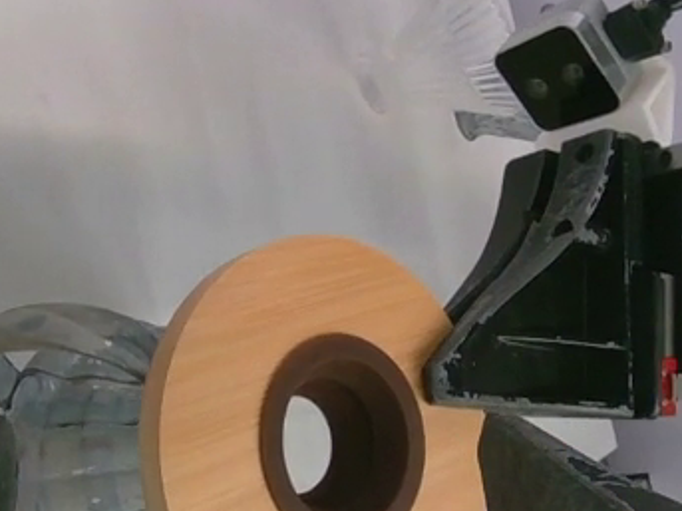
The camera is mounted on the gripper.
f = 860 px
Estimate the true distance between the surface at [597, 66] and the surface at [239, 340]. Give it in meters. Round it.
0.19
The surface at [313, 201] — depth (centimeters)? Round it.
47
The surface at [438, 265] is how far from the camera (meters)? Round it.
0.58
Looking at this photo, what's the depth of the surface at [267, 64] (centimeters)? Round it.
47
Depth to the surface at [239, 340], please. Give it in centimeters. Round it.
23
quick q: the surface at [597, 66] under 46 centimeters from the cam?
Yes.
